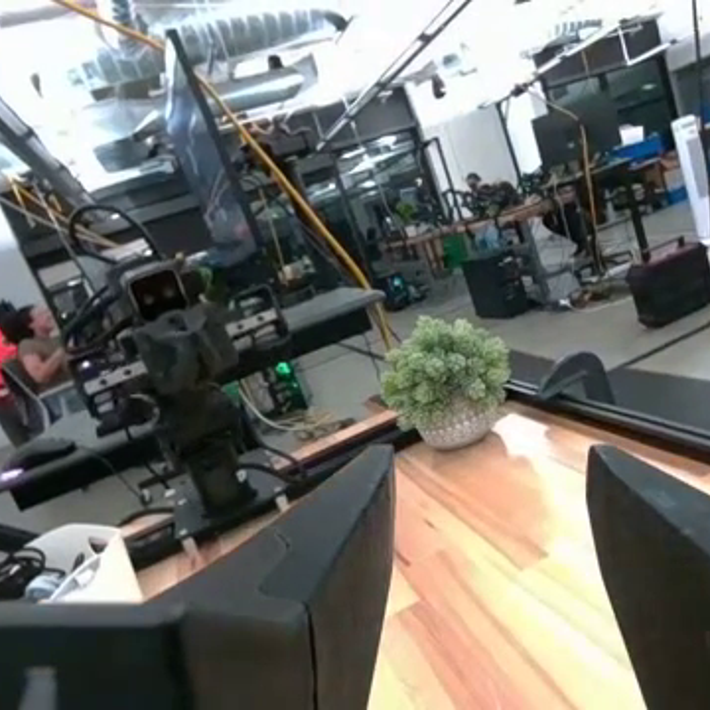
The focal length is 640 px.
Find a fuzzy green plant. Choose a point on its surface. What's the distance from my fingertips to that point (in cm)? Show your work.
Where the fingertips would meet: at (499, 467), depth ≈ 10.9 cm
Fuzzy green plant: at (446, 375), depth ≈ 66.4 cm
Ahead = object depth - fingertip depth = 66.4 - 10.9 = 55.5 cm
Right of the fingertips ≈ -0.1 cm
Down from the fingertips ≈ -0.1 cm
Total distance = √(ahead² + right² + down²) = √(55.5² + (-0.1)² + (-0.1)²) = 55.5 cm
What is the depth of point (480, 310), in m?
5.16
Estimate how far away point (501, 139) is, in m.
5.21
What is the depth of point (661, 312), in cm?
360.2
